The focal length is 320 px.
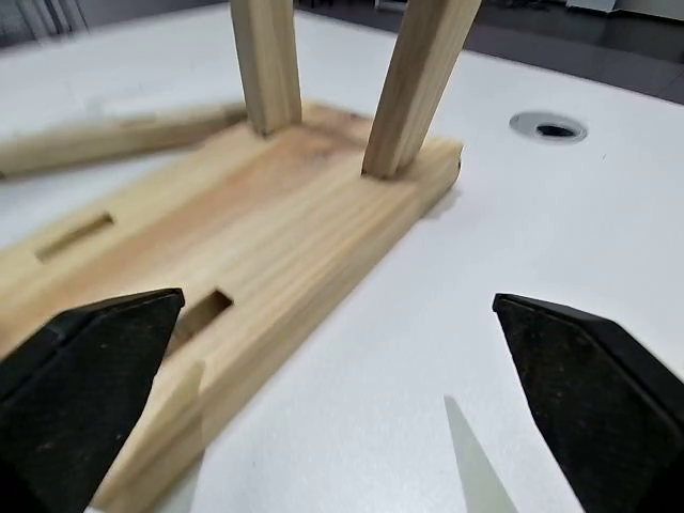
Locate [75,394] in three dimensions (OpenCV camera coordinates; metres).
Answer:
(-0.050, 0.022, 0.061)

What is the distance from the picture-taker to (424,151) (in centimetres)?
21.8

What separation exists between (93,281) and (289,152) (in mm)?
138

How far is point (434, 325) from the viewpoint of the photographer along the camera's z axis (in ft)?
0.501

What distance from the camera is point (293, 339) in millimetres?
143

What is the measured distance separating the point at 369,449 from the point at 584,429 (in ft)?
0.241

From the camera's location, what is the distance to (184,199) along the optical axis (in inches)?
7.47

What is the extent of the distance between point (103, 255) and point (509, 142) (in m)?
0.305

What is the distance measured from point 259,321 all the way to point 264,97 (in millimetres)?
171

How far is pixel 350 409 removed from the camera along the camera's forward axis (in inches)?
5.04

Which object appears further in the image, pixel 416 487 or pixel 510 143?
pixel 510 143

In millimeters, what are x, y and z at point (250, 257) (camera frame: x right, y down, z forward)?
(-43, -9, 156)

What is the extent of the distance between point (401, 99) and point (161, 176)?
152mm

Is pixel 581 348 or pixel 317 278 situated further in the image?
pixel 317 278

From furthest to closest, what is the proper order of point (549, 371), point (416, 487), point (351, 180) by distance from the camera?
1. point (351, 180)
2. point (416, 487)
3. point (549, 371)

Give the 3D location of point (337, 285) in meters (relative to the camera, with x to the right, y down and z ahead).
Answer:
(-0.002, 0.005, 0.156)

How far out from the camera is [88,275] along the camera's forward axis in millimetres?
154

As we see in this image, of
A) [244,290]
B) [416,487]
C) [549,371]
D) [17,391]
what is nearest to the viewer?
[17,391]

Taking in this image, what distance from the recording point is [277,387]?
0.135 metres

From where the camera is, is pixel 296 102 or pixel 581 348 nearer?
pixel 581 348

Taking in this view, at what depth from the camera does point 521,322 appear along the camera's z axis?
8.6 centimetres

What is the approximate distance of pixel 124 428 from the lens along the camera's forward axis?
7.4 cm

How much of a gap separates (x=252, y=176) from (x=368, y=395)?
0.148 m
